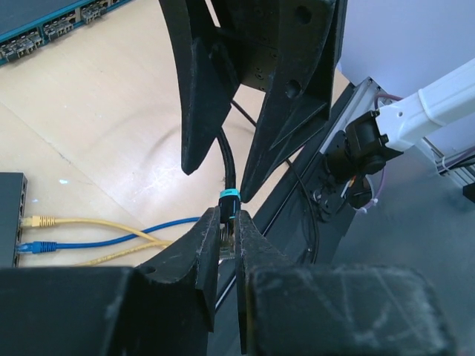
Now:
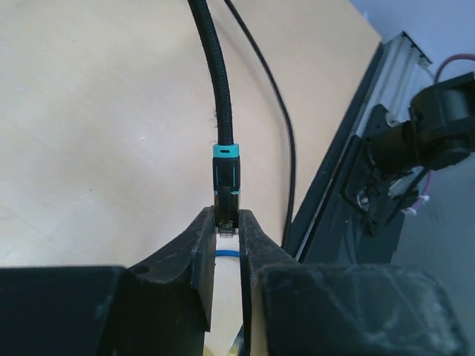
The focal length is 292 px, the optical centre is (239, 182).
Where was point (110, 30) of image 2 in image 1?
[150, 82]
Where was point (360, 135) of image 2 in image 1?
[322, 152]
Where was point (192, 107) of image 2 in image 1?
hidden
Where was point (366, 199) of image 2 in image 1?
[320, 196]
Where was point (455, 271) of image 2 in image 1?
[401, 260]
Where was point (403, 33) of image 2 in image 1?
[370, 78]
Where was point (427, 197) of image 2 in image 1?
[376, 200]
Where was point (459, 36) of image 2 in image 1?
[411, 81]
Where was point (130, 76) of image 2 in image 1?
[160, 109]
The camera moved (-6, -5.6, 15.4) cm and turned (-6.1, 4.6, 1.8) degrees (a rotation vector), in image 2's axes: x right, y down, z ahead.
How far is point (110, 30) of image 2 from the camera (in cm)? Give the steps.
In image 1: (150, 82)
Lens distortion: small
Corrected for the turn = (150, 82) rotated by (6.1, -4.6, -1.8) degrees = (115, 46)
Disparity in y = 46 - 30 = 16 px
Pixels from centre = 46 - 182 = -136 px
Depth = (focal length * move down - pixels from centre * move ahead) / disparity = (292 * (-5.6) - (-136) * 15.4) / 16 = (-1635.2 - (-2094.4)) / 16 = 459.2 / 16 = 28.7 cm
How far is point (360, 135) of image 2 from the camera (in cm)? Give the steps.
In image 1: (322, 152)
Lens distortion: small
Corrected for the turn = (322, 152) rotated by (6.1, -4.6, -1.8) degrees = (297, 119)
Disparity in x = 297 - 360 = -63 px
Pixels from centre = 297 - 239 = 58 px
Depth = (focal length * move right - pixels from centre * move ahead) / disparity = (292 * (-6) - 58 * 15.4) / (-63) = (-1752 - 893.2) / (-63) = -2645.2 / (-63) = 42.0 cm
